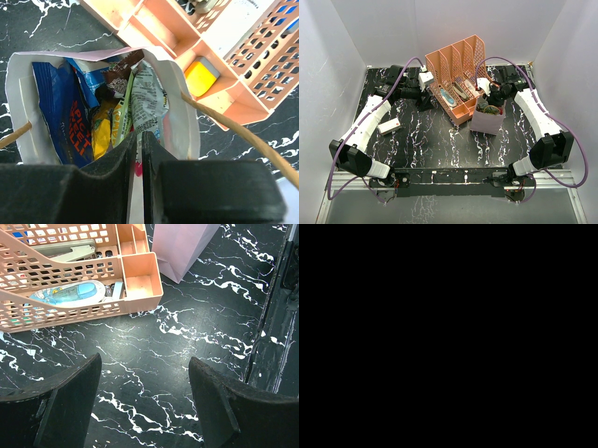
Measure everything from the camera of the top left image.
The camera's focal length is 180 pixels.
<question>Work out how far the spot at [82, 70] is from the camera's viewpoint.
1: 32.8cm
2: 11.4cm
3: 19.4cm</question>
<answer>3</answer>
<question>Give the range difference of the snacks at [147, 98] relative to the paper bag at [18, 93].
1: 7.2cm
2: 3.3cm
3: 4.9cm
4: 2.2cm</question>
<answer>1</answer>
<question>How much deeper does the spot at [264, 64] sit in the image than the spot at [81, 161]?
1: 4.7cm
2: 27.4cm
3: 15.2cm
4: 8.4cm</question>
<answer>3</answer>
